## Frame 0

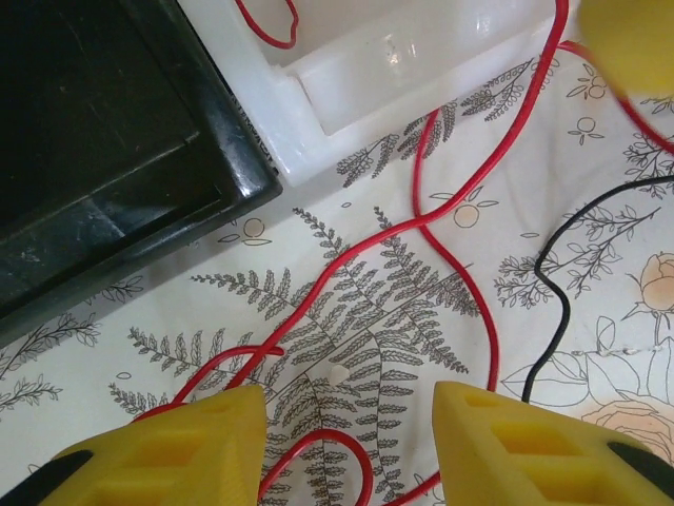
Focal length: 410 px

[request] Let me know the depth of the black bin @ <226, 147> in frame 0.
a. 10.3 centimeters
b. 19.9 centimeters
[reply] a. 10.3 centimeters
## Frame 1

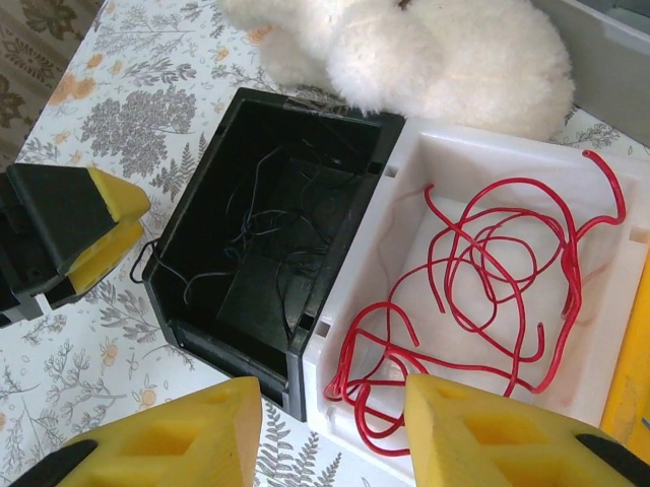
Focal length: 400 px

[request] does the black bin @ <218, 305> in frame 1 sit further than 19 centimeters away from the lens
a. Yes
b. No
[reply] a. Yes
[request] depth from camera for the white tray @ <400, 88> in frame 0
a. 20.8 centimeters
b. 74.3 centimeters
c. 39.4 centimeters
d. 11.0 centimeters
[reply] d. 11.0 centimeters
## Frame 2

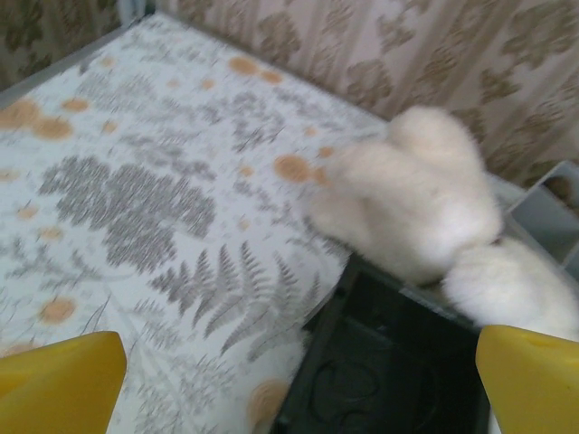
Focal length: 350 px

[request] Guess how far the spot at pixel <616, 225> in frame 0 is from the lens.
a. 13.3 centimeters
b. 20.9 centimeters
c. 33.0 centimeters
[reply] a. 13.3 centimeters
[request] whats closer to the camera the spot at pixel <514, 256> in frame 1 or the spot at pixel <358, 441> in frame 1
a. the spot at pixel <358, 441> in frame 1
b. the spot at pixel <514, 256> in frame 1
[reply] a. the spot at pixel <358, 441> in frame 1
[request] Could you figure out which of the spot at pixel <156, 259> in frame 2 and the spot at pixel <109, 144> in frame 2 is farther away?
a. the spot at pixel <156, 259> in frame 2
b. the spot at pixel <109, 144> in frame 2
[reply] b. the spot at pixel <109, 144> in frame 2
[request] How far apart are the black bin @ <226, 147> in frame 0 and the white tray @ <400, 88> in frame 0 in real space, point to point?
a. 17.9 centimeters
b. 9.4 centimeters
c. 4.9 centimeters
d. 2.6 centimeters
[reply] c. 4.9 centimeters
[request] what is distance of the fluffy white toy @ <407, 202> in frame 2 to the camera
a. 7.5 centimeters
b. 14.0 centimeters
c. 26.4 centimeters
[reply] c. 26.4 centimeters
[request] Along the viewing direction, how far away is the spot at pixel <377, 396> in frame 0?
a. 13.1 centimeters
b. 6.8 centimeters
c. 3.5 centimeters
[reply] a. 13.1 centimeters
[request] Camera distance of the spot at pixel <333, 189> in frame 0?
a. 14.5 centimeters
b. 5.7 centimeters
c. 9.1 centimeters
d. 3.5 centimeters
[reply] a. 14.5 centimeters
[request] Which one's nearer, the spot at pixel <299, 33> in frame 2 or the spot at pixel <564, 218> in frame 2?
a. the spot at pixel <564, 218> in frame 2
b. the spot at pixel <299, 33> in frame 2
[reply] a. the spot at pixel <564, 218> in frame 2
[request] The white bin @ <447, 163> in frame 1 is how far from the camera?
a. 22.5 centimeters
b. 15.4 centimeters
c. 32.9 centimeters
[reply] a. 22.5 centimeters
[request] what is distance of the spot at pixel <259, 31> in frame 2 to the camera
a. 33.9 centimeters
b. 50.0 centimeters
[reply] b. 50.0 centimeters
